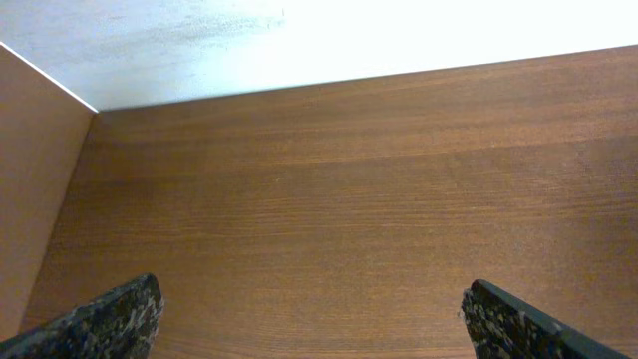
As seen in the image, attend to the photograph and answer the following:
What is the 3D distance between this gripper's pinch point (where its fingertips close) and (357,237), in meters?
0.337

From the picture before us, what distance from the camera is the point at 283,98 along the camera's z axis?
0.550 metres

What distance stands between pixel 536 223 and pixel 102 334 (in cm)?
44.9

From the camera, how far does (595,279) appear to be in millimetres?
356

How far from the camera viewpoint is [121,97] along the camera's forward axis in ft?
1.937

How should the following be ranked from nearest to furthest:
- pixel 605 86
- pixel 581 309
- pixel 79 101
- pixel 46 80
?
pixel 581 309, pixel 605 86, pixel 46 80, pixel 79 101

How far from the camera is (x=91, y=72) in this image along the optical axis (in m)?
0.533

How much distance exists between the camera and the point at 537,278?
367 millimetres

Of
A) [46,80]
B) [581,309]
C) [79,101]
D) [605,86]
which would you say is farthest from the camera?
[79,101]

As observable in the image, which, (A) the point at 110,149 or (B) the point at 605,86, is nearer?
(B) the point at 605,86

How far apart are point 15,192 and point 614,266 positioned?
0.793 meters

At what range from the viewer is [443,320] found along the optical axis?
36.7 centimetres

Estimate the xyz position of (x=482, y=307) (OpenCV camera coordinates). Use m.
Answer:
(0.045, 0.035, 0.089)

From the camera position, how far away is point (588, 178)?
15.84 inches

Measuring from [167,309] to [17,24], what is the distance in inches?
17.68

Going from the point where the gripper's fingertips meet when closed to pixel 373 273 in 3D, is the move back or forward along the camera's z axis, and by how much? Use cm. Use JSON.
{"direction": "forward", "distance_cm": 30.8}

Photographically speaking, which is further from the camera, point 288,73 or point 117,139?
point 117,139

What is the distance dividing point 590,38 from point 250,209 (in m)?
0.548

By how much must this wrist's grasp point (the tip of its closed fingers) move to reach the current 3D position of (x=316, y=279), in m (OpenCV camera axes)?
(-0.004, 0.093, 0.318)

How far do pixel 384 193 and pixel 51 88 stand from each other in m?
0.582

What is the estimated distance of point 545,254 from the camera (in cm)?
37.6

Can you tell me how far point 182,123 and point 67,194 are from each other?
231 millimetres

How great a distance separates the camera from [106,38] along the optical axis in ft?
1.543

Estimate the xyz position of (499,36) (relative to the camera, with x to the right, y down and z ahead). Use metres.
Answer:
(0.258, -0.207, 0.460)

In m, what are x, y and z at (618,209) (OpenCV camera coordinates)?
(0.355, 0.035, 0.381)

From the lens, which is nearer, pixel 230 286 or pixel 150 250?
pixel 230 286

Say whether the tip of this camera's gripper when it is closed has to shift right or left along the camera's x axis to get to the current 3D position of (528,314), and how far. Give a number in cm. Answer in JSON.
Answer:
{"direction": "right", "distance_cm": 4.8}
